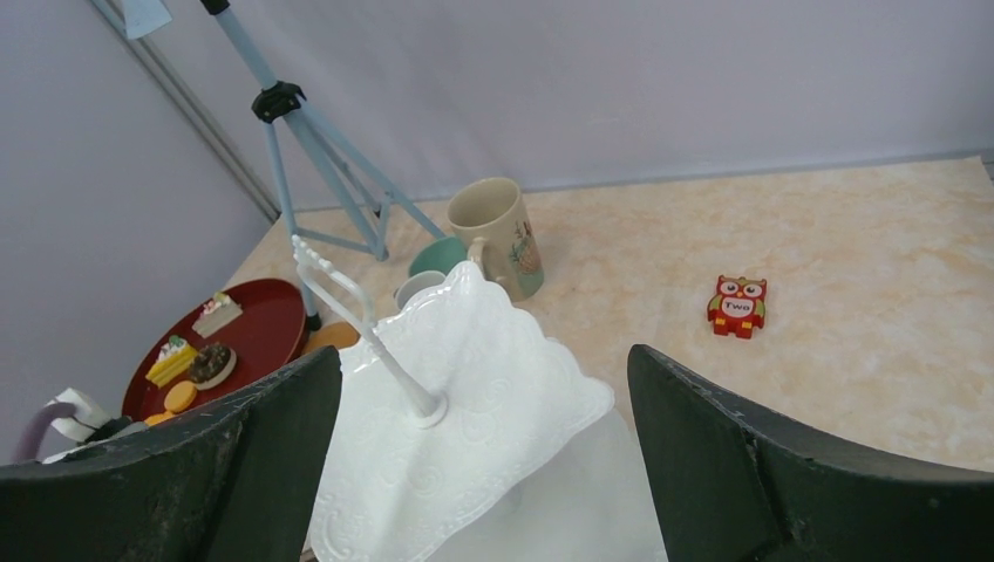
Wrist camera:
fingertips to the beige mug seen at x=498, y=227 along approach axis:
33.3 cm
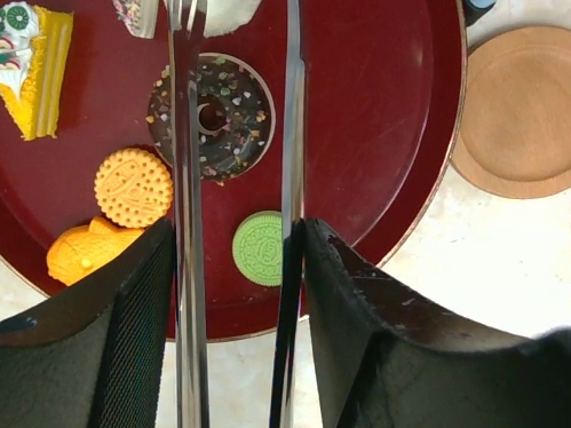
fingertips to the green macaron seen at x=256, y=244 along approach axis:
6.9 cm
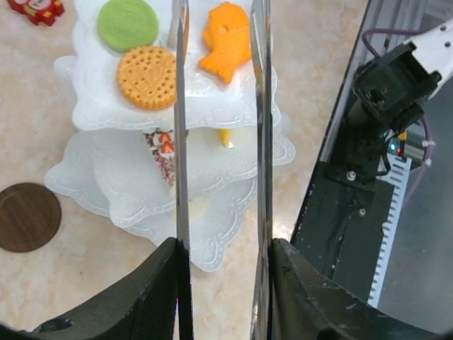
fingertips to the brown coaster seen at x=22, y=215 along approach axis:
22.4 cm
